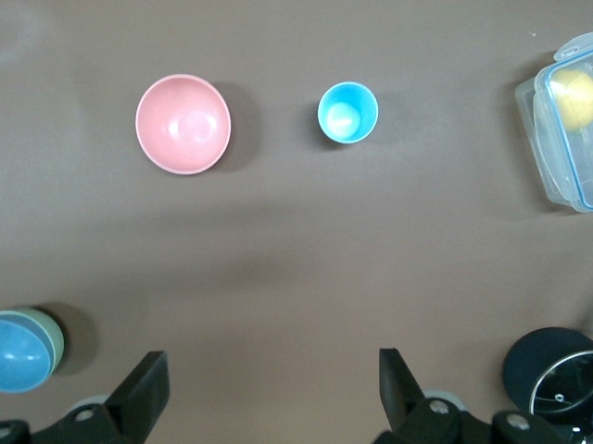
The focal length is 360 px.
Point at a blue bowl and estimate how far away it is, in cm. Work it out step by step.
Pixel: (18, 356)
Opposite edges: (26, 320), (26, 390)
Size in the image = 390 - 320 = 70 px
Physical size ≈ 11.4 cm
Depth = focal length · physical size / size in the image = 360 · 11.4 / 70 = 58.6 cm
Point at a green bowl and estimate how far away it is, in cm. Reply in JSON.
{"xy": [57, 337], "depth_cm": 58.5}
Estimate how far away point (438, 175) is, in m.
0.543
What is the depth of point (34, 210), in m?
0.581
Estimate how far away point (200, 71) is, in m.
0.533
